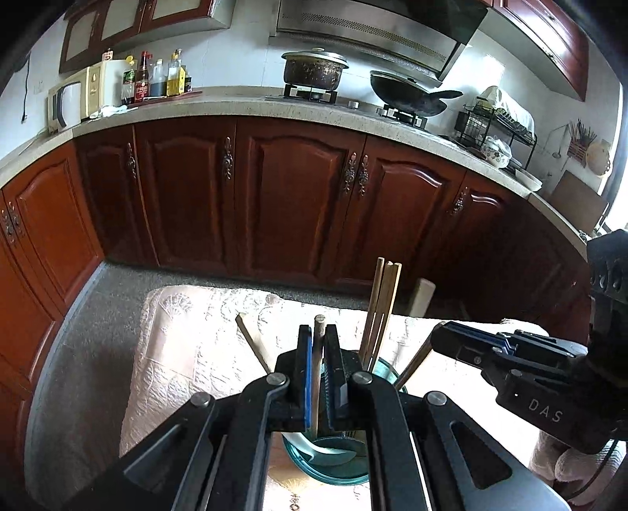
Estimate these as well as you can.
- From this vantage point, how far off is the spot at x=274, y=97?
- 70.2 cm
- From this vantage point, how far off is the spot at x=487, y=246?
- 90.2 cm
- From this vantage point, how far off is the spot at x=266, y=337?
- 31.3 cm
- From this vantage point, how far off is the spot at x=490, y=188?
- 71.7 cm
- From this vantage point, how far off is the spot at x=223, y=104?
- 54.2 cm
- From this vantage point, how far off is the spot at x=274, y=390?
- 7.4 cm
